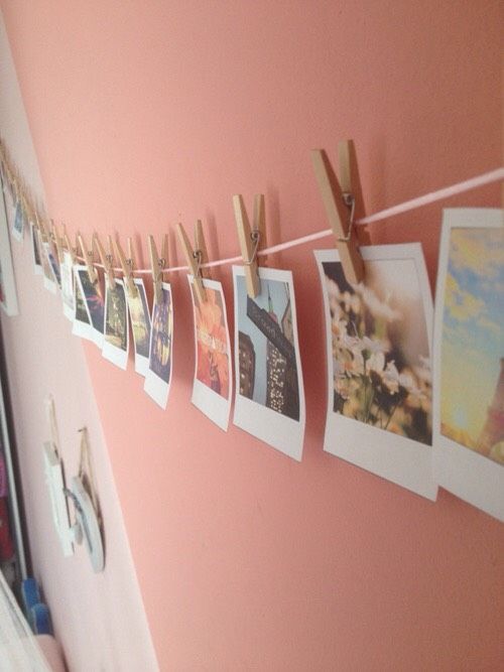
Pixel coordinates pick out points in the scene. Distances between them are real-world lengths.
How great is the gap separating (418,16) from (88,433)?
144 centimetres

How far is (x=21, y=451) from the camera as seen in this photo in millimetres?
3145

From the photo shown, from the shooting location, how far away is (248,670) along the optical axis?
827 millimetres

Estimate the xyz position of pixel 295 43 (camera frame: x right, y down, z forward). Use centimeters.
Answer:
(3, -21, 49)

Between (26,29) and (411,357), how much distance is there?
1.33 m

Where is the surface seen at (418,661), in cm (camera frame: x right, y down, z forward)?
(12, 24, 48)

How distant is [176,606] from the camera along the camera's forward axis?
3.64 feet

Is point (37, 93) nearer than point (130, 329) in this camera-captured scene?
No

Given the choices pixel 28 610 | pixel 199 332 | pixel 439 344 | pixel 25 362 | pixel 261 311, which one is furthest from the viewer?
pixel 28 610

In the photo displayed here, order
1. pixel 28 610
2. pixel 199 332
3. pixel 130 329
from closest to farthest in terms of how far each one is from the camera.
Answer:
1. pixel 199 332
2. pixel 130 329
3. pixel 28 610

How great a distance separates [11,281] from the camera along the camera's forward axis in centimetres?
255

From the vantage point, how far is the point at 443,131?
37 centimetres

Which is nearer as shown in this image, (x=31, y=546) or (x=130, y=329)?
(x=130, y=329)

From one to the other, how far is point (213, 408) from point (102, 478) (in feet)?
3.17

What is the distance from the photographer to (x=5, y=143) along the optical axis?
1962 mm

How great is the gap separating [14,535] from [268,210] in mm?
3159

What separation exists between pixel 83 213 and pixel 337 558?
34.1 inches

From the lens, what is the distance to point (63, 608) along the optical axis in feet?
8.64

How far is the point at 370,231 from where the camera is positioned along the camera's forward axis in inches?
17.3

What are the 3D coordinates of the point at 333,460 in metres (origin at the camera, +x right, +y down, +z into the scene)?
(0.07, 0.10, 0.54)

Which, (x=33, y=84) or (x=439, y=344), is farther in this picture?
(x=33, y=84)

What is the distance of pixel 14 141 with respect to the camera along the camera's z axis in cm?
181

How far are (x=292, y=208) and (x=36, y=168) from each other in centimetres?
123
